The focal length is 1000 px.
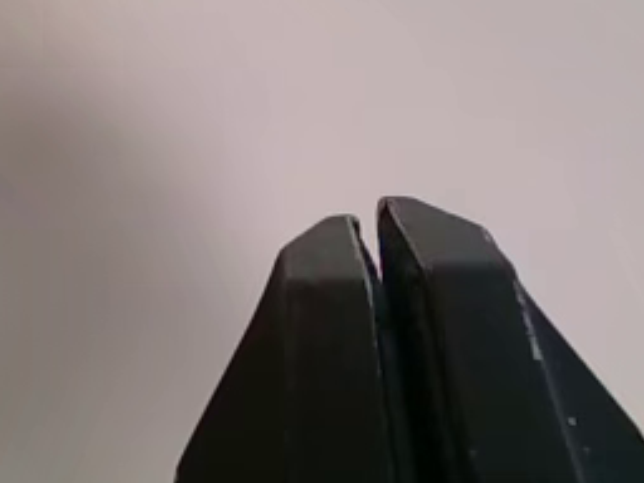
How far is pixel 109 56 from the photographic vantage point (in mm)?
216

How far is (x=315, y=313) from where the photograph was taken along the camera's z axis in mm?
75

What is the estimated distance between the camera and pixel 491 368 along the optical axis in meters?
0.068

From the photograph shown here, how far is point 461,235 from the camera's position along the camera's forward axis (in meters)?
0.083

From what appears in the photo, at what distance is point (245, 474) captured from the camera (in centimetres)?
6.5
